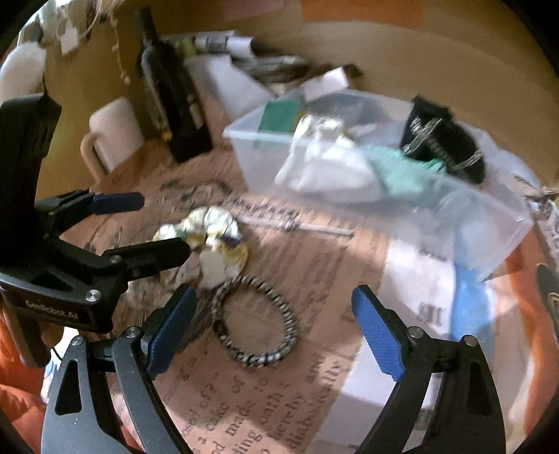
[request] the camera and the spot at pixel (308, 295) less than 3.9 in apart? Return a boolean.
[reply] false
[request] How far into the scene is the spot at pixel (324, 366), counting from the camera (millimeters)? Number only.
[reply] 101
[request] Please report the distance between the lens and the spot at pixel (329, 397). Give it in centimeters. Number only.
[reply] 8.8
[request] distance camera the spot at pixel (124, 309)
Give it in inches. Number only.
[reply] 5.2
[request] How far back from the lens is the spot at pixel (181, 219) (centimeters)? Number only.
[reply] 20.8
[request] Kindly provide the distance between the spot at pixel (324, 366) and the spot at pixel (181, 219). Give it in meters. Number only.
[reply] 0.185
